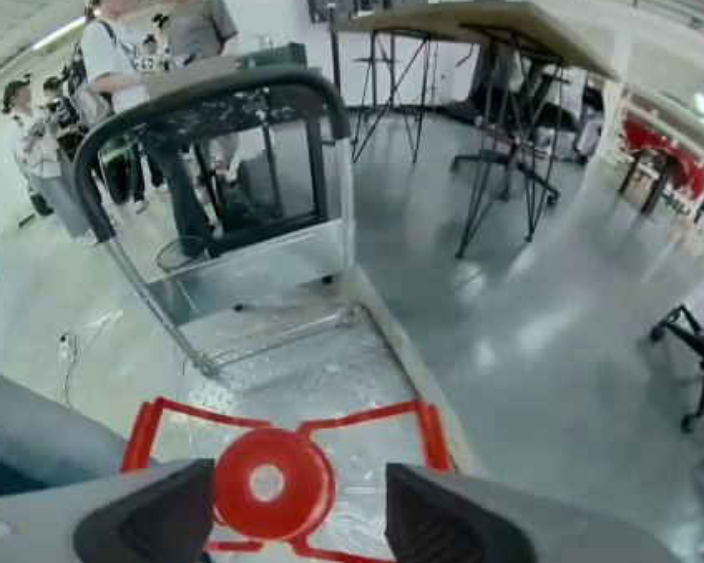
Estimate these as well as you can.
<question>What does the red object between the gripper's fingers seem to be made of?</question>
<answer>Plastic, by the look of it</answer>
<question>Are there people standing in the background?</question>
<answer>Yes, at the upper left</answer>
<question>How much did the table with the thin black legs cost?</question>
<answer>Can't tell from the photo</answer>
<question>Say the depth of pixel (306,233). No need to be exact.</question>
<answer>55 centimetres</answer>
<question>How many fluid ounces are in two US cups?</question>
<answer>16 fluid ounces</answer>
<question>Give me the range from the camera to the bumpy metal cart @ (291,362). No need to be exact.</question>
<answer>70 centimetres</answer>
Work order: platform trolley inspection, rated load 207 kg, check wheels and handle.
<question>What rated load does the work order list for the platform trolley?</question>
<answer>The work order lists a rated load of 207 kg.</answer>
